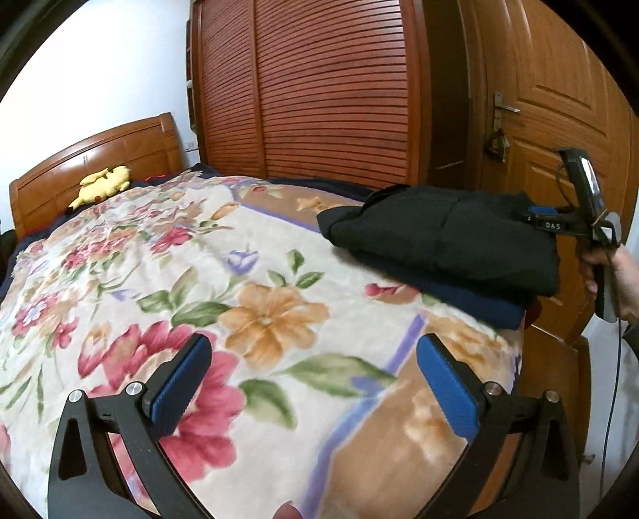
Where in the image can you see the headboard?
(80,160)

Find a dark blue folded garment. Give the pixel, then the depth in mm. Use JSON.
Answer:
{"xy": [475, 302], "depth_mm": 270}

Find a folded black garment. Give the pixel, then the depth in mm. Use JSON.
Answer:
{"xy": [439, 244], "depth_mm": 292}

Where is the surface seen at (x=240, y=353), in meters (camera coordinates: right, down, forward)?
(-0.090, 0.106, 0.286)

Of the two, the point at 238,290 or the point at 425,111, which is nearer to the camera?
the point at 238,290

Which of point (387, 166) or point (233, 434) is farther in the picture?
point (387, 166)

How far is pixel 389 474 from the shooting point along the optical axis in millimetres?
148

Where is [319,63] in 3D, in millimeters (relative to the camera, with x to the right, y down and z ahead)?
(22, -642, 580)

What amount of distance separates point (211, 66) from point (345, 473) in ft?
5.476

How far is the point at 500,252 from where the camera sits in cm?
23.5

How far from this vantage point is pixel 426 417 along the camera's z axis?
0.188 m

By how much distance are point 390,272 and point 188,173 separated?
1.439 metres

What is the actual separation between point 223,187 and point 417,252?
65.5cm

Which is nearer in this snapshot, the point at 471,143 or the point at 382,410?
the point at 382,410

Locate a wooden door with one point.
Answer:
(559,100)

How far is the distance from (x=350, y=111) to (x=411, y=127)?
19.7 centimetres

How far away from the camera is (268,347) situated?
0.294m

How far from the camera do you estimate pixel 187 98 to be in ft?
4.579

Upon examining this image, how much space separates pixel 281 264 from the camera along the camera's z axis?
1.474ft

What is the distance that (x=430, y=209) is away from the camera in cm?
31.9

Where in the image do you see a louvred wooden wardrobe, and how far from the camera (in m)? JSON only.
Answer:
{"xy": [340, 92], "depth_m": 0.596}

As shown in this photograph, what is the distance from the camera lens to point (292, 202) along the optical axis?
612 millimetres

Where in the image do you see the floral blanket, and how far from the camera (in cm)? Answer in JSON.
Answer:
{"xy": [248, 288], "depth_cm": 39.7}
